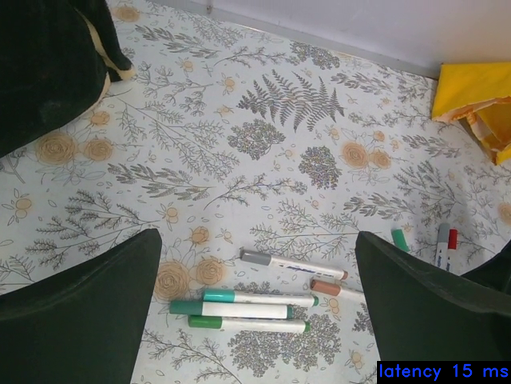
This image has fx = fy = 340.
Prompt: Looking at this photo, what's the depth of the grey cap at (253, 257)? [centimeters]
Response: The depth of the grey cap at (253, 257) is 36.2 cm.

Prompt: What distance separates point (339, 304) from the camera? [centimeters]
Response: Along the camera's viewing axis, point (339, 304) is 37.8 cm out.

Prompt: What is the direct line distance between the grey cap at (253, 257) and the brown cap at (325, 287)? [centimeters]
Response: Measured in 3D, the distance from the grey cap at (253, 257) to the brown cap at (325, 287) is 8.5 cm.

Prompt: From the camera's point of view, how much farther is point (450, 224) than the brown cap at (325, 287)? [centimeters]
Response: Along the optical axis, point (450, 224) is offset behind the brown cap at (325, 287) by 9.3 cm.

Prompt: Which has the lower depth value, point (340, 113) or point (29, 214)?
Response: Of point (29, 214) and point (340, 113), the one nearer the lens is point (29, 214).

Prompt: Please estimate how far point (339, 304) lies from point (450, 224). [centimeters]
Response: A string stretched from point (339, 304) to point (450, 224) would measure 21.2 cm.

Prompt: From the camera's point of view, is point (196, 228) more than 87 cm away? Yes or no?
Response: no

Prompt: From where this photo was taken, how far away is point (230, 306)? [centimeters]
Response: Judging by eye, point (230, 306) is 33.6 cm from the camera.

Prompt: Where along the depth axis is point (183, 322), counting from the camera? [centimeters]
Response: Along the camera's viewing axis, point (183, 322) is 32.9 cm out.

